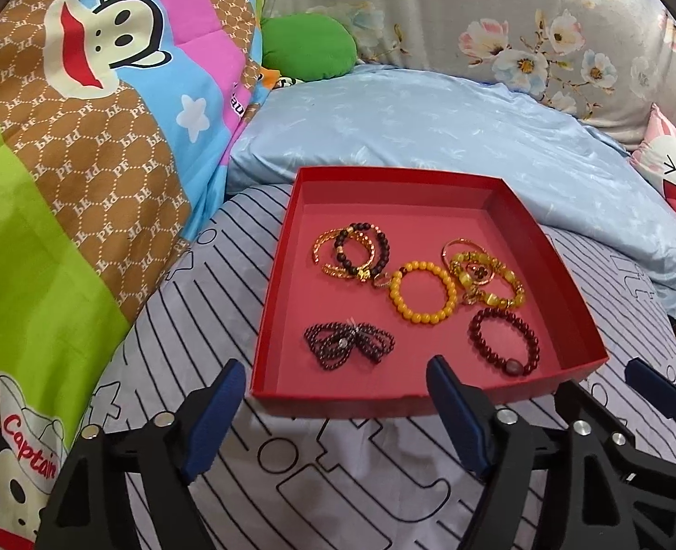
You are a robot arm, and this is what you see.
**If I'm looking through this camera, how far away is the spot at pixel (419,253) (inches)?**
That's 10.6 in.

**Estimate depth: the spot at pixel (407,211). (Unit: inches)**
Roughly 12.4 in.

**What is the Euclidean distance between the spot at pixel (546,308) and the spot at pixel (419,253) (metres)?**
I get 0.138 m.

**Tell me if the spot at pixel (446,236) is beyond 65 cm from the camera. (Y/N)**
N.

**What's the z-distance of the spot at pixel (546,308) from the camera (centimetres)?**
Roughly 21.2 cm.

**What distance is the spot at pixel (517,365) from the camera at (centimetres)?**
The camera is 17.9 cm from the spot at pixel (517,365).

